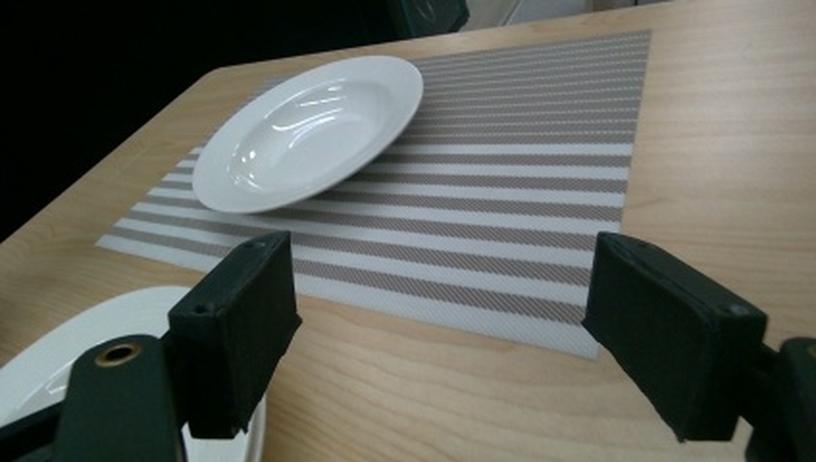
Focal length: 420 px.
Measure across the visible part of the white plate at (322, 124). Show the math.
Real span ≈ 20.5 cm
Opposite edges: (195, 190), (421, 77)
Span in the image = sqrt((421 - 195)^2 + (190 - 77)^2) = 253 px
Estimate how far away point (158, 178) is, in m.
0.465
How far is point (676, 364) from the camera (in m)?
0.069
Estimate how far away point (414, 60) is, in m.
0.456
